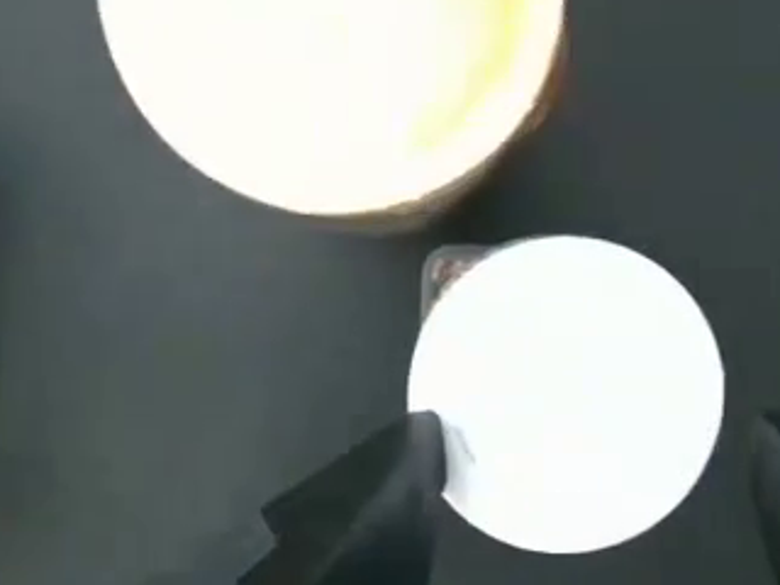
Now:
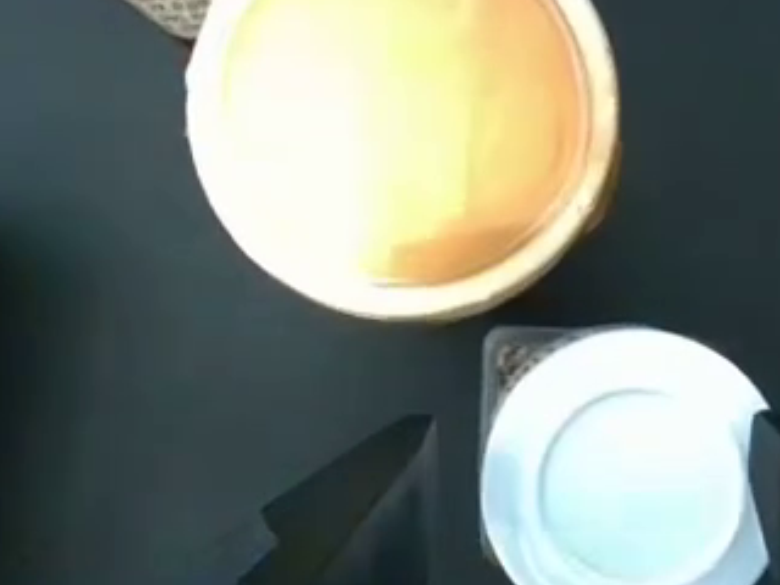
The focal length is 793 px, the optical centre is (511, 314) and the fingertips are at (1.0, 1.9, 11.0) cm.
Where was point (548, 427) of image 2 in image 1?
[486, 344]
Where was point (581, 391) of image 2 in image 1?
[516, 293]
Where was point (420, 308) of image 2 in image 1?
[358, 206]
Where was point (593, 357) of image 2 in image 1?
[532, 263]
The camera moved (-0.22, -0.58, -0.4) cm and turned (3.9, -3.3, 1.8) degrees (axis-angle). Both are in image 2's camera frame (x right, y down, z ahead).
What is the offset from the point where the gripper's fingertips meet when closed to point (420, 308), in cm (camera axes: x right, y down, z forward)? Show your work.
Same point in image 1: (358, 206)
Lens distortion: small
Corrected for the turn = (358, 206) rotated by (-3.9, 3.3, -1.8) degrees = (403, 265)
Parallax in y = 265 - 308 = -43 px
Pixels from centre = 265 - 314 = -49 px
Depth = (focal length · move down - pixels from centre · move ahead) / parallax = (793 · (-0.58) - (-49) · (-0.4)) / (-43) = (-459.94 - 19.6) / (-43) = -479.54 / (-43) = 11.2 cm
Right of the camera = (x - centre x) · depth / focal length = (420 - 511) · 11.2 / 793 = -1.3 cm
Down from the camera = (y - centre y) · depth / focal length = (308 - 314) · 11.2 / 793 = -0.1 cm
Offset = (right, down, depth) - fingertips = (-1.3, -0.1, 11.2) - (1.0, 1.9, 11.0) = (-2.3, -2.0, 0.2) cm
Between the fingers? no
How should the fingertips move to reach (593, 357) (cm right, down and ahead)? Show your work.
Same point in image 1: (532, 263)
Lens distortion: small
Corrected for the turn = (532, 263) rotated by (-3.9, 3.3, -1.8) degrees = (577, 316)
Parallax in y = 316 - 357 = -41 px
Pixels from centre = 316 - 314 = 2 px
Depth = (focal length · move down - pixels from centre · move ahead) / parallax = (793 · (-0.58) - 2 · (-0.4)) / (-41) = (-459.94 - (-0.8)) / (-41) = -459.14 / (-41) = 11.2 cm
Right of the camera = (x - centre x) · depth / focal length = (593 - 511) · 11.2 / 793 = 1.2 cm
Down from the camera = (y - centre y) · depth / focal length = (357 - 314) · 11.2 / 793 = 0.6 cm
Offset = (right, down, depth) - fingertips = (1.2, 0.6, 11.2) - (1.0, 1.9, 11.0) = (0.2, -1.3, 0.2) cm
Between the fingers? maybe
